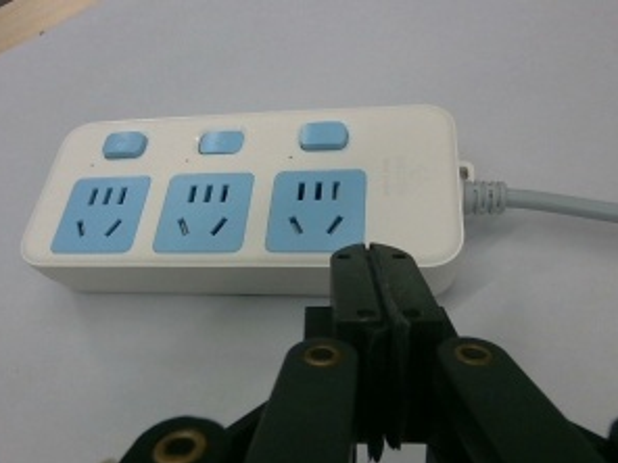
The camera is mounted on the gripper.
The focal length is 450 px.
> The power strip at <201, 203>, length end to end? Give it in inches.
It measures roughly 6.5 in.
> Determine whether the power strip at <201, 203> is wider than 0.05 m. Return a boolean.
True
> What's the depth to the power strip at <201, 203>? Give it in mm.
Roughly 169 mm from the viewpoint.
